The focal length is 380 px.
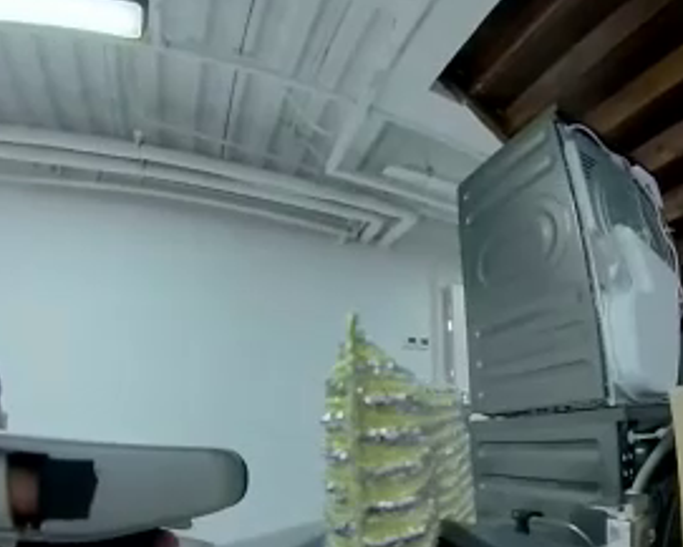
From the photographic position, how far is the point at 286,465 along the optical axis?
2.16m

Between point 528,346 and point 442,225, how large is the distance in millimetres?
2148

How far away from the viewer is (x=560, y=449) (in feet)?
2.35

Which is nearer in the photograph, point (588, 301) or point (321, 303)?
point (588, 301)

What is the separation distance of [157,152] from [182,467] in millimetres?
2383

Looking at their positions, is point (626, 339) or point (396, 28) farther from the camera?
point (396, 28)

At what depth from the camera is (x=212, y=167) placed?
2235 millimetres

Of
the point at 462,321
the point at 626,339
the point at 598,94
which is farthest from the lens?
the point at 462,321

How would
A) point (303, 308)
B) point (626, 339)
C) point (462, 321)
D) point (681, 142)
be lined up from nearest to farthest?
point (626, 339) → point (681, 142) → point (303, 308) → point (462, 321)

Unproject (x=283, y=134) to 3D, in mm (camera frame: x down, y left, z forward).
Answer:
(-893, 382, 2456)

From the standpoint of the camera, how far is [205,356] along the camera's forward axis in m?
2.25

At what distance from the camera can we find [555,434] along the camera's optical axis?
740 mm

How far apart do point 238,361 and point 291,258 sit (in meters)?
0.80

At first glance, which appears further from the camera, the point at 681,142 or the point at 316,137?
the point at 316,137

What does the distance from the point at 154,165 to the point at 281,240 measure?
0.95 metres

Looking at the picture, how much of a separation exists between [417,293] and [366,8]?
199.0cm

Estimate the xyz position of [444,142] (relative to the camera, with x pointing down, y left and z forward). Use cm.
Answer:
(-74.3, -55.6, 204.9)

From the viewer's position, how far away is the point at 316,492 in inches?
84.55

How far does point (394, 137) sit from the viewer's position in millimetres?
2212

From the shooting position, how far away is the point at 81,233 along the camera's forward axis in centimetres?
226.3

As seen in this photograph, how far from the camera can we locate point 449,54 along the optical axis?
154.6cm

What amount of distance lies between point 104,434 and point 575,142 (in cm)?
254.7

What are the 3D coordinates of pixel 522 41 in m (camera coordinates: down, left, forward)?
(-1.042, -0.746, 1.448)
